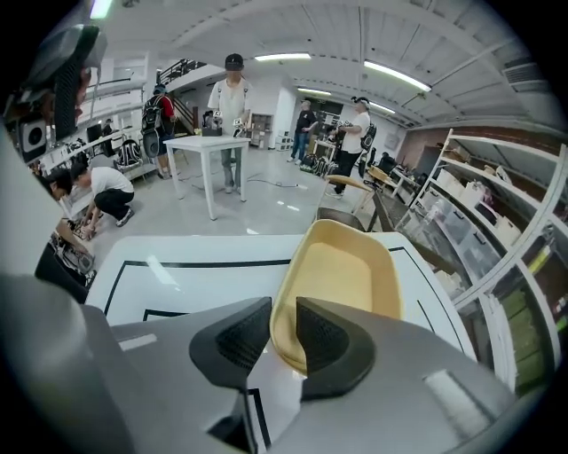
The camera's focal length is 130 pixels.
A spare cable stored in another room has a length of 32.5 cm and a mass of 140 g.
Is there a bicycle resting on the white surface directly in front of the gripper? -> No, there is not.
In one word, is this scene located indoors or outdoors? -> Indoors
If I drew a straight line from pixel (306, 152) to the table at pixel (186, 261), how long would it be? Report lengths in centimeters. Digits only. -> 416
Measure the straight-line distance from pixel (280, 231) to pixel (359, 124). Report lengths in centimeters. Digits only. -> 189
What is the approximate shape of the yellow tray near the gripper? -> A rounded rectangle
Let me know how far beyond pixel (304, 176) pixel (306, 152) sits along the viewing direction. Report lengths in centimeters. Digits only. -> 55
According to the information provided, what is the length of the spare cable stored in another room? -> 32.5 cm
